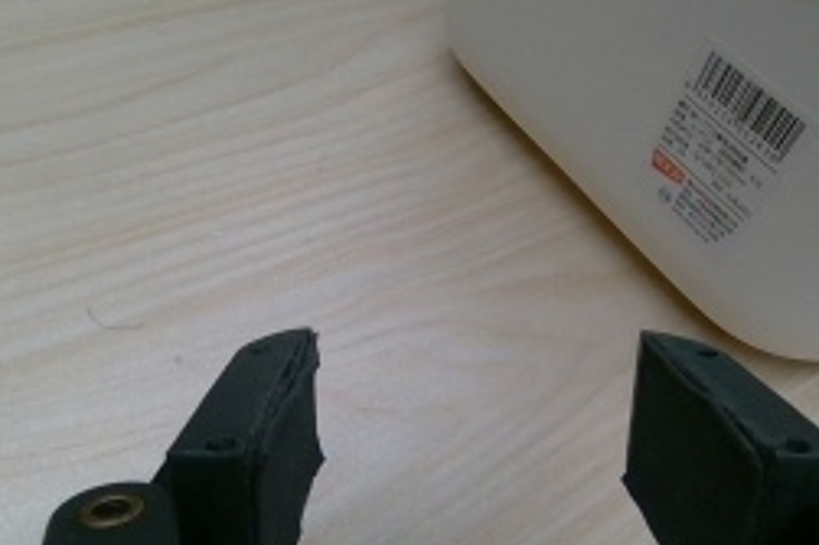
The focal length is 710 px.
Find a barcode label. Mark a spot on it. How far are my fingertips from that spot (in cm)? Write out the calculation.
Where the fingertips would meet: pixel (477, 399), depth ~ 11.4 cm
Barcode label: pixel (761, 115), depth ~ 13.5 cm
Ahead = object depth - fingertip depth = 13.5 - 11.4 = 2.1 cm
Right of the fingertips ~ 5.6 cm
Down from the fingertips ~ -5.3 cm
Straight-line distance = sqrt(ahead**2 + right**2 + down**2) = sqrt(2.1**2 + 5.6**2 + (-5.3)**2) = 8.0 cm
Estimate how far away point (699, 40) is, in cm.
13.9
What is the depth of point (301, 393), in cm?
9.0
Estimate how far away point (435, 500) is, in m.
0.148
